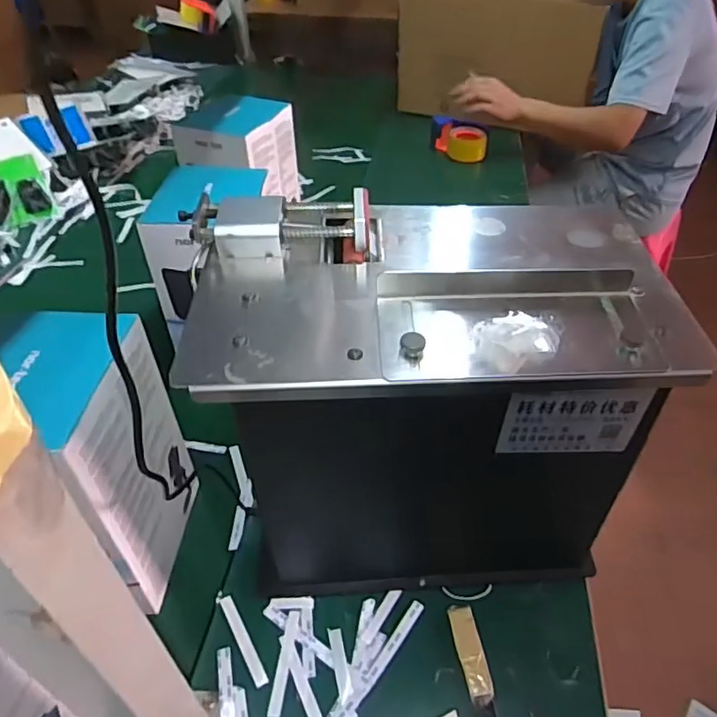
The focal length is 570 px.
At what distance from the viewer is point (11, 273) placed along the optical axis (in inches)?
39.44

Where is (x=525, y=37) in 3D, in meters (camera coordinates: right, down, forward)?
(0.403, -0.762, 1.358)

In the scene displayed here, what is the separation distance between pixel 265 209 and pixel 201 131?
474mm

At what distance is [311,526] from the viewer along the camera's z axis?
1.828ft

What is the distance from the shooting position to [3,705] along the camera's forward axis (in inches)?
14.17

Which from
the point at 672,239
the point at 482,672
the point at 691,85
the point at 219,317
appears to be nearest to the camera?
the point at 219,317

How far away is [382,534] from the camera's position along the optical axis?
54.9cm

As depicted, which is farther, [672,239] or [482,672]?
[672,239]

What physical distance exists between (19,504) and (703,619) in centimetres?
153.7

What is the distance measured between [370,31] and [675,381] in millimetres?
2144

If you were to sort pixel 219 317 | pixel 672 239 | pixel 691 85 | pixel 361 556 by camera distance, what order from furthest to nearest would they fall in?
pixel 672 239 > pixel 691 85 > pixel 361 556 > pixel 219 317

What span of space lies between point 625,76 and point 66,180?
118.9 centimetres

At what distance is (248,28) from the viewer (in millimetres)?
1985

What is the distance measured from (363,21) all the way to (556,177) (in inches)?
39.00

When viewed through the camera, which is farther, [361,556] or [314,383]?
[361,556]

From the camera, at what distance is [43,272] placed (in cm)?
101.0

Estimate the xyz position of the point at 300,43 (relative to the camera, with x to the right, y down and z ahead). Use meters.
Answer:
(-0.195, -1.122, 2.135)

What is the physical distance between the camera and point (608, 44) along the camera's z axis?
56.38 inches

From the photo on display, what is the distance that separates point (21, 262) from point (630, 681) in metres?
1.62

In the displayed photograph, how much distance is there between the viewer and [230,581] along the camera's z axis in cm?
55.6

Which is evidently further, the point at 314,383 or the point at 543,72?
the point at 543,72

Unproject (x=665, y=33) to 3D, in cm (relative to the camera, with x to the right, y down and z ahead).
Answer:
(65.7, -69.2, 118.2)

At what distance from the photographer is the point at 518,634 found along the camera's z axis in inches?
19.59
